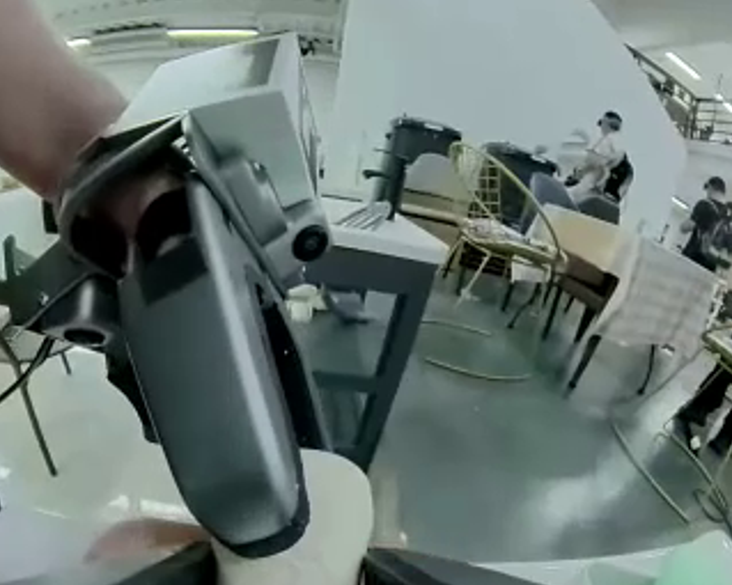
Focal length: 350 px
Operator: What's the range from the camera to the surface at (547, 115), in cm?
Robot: Around 327 centimetres.
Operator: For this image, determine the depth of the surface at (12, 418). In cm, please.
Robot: 82 centimetres from the camera.
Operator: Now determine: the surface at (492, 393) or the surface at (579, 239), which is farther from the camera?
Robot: The surface at (579, 239) is the more distant one.
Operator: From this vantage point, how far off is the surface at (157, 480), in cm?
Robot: Around 82 centimetres.
